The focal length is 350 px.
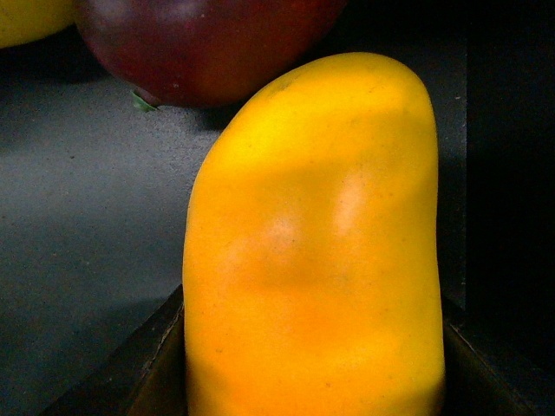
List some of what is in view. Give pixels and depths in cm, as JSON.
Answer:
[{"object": "dark bench", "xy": [78, 216], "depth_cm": 11.8}, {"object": "mango", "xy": [312, 250], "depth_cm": 6.3}, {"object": "dark red fruit", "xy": [209, 42], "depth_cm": 6.5}]

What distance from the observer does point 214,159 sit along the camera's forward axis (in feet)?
0.24

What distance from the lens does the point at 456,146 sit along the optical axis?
106mm

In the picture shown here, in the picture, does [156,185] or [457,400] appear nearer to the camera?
[457,400]

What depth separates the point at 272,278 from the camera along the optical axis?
6.4 cm

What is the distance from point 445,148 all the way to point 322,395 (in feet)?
0.27

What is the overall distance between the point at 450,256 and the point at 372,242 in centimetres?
5.9

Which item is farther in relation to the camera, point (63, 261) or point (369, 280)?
point (63, 261)

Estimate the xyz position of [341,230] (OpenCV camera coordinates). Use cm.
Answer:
(1.1, 0.3, 6.3)

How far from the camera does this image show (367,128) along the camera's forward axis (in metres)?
0.07

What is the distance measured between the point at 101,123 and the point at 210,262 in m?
0.07

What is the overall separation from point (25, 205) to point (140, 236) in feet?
0.14

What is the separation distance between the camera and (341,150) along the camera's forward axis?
0.210ft

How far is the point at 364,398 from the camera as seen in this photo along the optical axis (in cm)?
6.1

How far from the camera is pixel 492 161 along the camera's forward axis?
9.5cm

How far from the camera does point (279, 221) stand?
0.07 m

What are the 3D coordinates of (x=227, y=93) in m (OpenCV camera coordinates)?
(-0.011, -0.026, 0.076)

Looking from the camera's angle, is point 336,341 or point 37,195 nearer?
point 336,341
